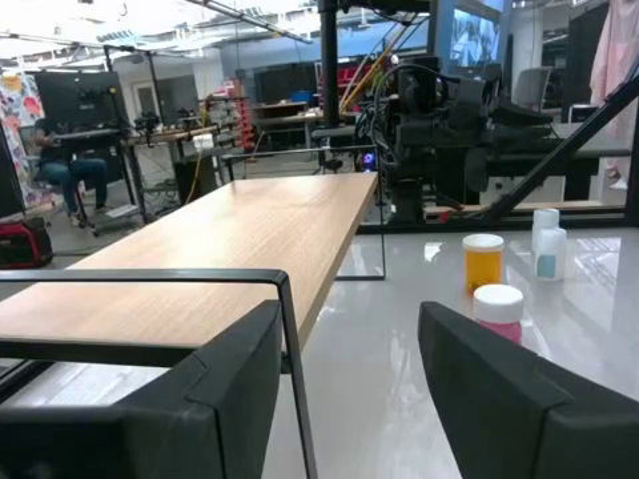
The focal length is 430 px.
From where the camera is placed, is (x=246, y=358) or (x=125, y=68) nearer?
(x=246, y=358)

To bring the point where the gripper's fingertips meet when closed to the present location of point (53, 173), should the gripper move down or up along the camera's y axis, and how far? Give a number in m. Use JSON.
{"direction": "up", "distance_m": 0.608}

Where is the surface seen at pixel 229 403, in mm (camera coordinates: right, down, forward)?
(-13, 24, 63)

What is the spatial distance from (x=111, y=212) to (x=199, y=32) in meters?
1.968

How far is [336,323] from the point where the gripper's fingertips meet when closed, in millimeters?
331

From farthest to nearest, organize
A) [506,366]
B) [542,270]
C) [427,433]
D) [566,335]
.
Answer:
[542,270], [566,335], [427,433], [506,366]

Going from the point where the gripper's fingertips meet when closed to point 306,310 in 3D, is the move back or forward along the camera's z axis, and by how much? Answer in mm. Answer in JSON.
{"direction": "forward", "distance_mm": 102}

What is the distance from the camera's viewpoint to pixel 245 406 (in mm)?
71

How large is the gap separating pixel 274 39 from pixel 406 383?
174.41 inches

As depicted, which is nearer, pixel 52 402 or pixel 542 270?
pixel 52 402

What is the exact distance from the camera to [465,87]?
58.5 centimetres

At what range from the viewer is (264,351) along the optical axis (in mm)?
83

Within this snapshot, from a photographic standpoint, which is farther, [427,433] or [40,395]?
[40,395]

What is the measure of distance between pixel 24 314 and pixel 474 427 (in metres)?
0.236

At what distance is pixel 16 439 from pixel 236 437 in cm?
3.7

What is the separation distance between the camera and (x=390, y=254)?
564mm

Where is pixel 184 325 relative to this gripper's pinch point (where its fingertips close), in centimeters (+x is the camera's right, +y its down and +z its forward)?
(-7.0, 1.9, 8.5)

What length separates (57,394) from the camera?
400 mm

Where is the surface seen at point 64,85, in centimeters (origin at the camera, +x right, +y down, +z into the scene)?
(-226.0, -136.2, 376.2)

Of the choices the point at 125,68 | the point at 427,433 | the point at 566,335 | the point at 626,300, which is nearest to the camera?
the point at 427,433

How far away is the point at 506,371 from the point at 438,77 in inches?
23.74

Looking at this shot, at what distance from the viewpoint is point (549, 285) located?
459mm

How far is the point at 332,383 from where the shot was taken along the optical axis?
0.351m

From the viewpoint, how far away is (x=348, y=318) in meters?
0.437

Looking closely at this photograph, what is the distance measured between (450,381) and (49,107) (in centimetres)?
451.6

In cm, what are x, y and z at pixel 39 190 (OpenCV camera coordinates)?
(-265.0, -45.9, 400.4)

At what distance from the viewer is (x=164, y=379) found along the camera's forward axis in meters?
0.066
